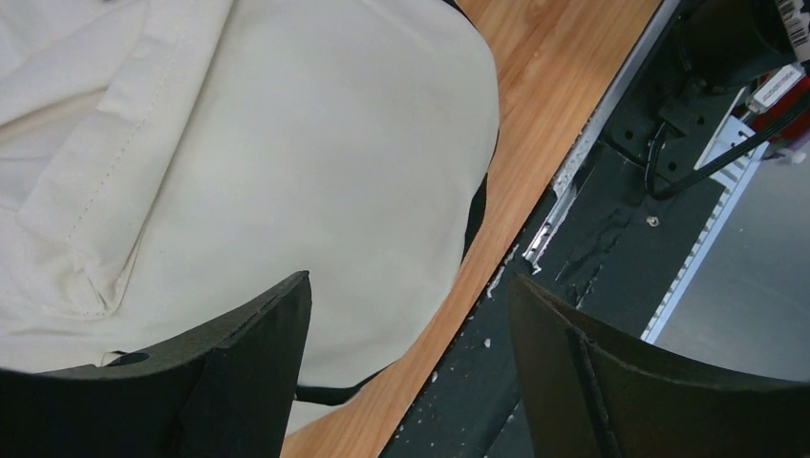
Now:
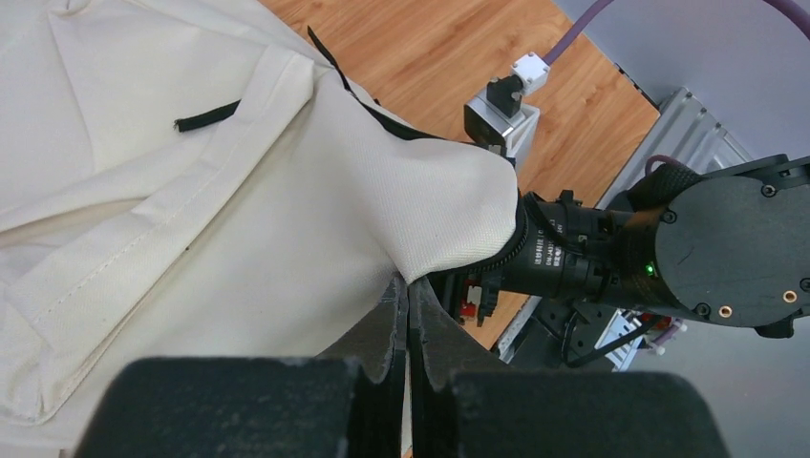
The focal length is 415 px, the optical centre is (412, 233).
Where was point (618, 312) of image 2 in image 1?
[730, 114]
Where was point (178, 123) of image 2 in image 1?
out of view
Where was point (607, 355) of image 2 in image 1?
[714, 176]
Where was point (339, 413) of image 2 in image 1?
on the gripper
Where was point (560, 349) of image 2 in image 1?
[642, 178]
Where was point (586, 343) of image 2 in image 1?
[680, 165]
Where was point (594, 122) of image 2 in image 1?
out of view
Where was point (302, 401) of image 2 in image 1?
on the gripper
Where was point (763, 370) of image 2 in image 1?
out of view
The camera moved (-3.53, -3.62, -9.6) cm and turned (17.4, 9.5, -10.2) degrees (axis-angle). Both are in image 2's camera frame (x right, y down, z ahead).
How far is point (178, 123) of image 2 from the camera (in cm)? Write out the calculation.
In image 1: out of view, so can't triangulate
Depth ≈ 28.2 cm
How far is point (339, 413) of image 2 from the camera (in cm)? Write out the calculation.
In image 1: it moves with the camera, so can't triangulate
Depth ≈ 3.1 cm
